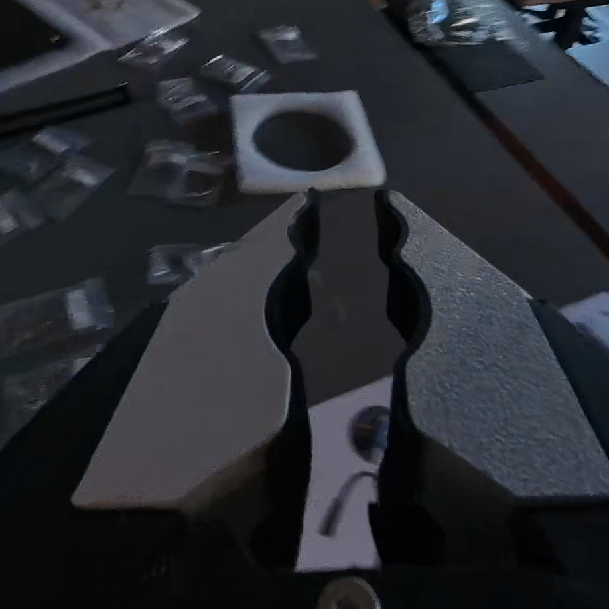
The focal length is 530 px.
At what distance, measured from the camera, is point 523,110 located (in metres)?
0.508

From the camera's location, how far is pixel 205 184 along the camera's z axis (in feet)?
1.407

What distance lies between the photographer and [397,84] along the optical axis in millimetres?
520

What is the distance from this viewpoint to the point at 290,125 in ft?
1.565

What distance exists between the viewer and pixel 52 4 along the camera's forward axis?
0.556 meters

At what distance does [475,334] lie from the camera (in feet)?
0.284

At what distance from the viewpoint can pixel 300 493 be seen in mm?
300

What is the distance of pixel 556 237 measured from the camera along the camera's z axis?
41.5 centimetres

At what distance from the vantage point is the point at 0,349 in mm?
347
